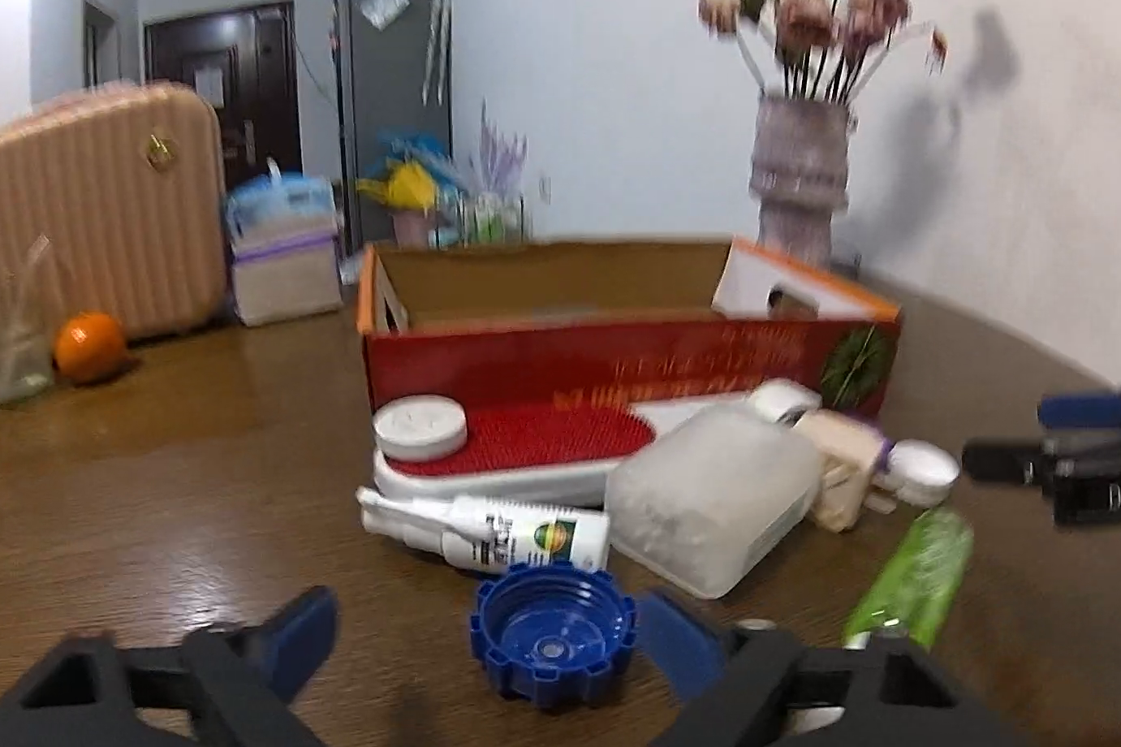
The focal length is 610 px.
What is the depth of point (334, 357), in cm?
44.1
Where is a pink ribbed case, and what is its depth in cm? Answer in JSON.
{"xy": [117, 173], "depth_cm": 40.7}
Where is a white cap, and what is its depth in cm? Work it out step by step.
Pixel: (419, 426)
Endpoints: (373, 428), (467, 428)
Apparent span = 467 - 373 = 94 px
Actual span ≈ 4.0 cm
Distance = focal length × actual span / apparent span = 610 × 4.0 / 94 = 26.0 cm
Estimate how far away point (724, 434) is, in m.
0.240
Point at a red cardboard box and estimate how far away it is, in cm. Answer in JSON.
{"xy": [500, 345], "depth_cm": 27.8}
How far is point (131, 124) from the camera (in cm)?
39.3
